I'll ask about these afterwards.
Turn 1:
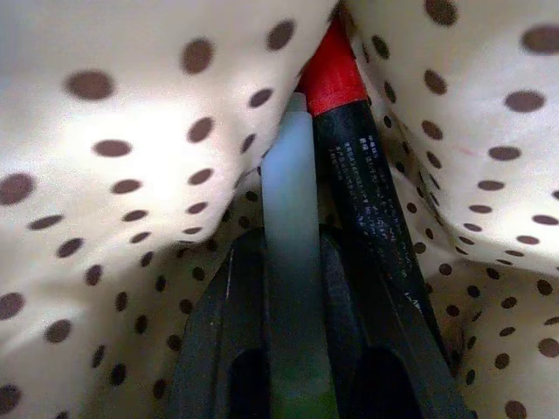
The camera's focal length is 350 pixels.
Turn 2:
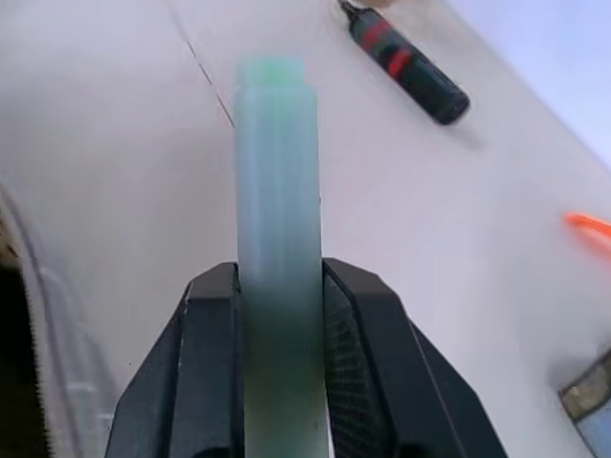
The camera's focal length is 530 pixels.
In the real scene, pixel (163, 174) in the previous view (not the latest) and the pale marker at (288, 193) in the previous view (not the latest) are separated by 3 cm, point to point.
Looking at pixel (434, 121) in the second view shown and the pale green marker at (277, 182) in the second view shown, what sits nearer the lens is the pale green marker at (277, 182) in the second view shown.
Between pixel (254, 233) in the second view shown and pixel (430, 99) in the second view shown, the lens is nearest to pixel (254, 233) in the second view shown.
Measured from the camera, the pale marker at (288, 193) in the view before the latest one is 9 cm away.
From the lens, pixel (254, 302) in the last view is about 9 cm away.
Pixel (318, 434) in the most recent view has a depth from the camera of 9 cm.
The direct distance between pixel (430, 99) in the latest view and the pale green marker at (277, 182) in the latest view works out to 46 cm.
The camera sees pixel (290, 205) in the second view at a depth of 9 cm.
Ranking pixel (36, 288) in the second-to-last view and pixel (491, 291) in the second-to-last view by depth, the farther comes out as pixel (491, 291) in the second-to-last view.
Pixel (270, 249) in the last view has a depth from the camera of 9 cm.
